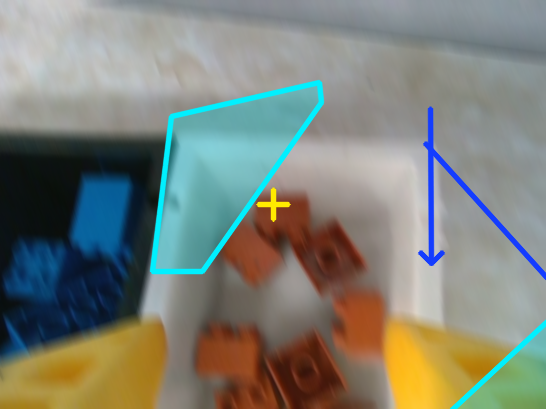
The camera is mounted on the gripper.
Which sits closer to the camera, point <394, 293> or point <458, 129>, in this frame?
point <394, 293>
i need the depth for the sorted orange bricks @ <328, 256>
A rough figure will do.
0.19 metres
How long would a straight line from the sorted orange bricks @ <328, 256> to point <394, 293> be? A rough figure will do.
0.04 metres
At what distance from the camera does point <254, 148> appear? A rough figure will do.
0.16 metres
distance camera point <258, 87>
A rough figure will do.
0.26 metres
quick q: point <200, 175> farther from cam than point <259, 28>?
no
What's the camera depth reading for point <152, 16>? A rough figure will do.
0.31 metres
